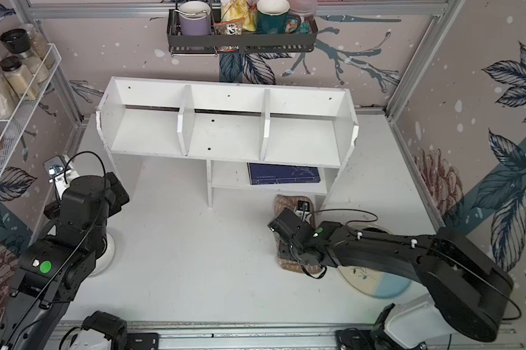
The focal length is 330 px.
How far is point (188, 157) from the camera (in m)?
0.801
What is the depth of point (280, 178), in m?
0.874
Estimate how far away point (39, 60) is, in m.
0.854
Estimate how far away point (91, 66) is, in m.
1.126
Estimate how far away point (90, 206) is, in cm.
47.6
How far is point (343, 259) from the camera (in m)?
0.603
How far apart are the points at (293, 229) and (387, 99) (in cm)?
82.3
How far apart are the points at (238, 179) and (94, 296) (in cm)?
46.6
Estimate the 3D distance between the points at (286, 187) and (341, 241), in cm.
28.7
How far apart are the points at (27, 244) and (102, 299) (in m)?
0.317
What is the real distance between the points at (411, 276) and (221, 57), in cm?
84.5
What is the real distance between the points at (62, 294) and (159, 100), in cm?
53.4
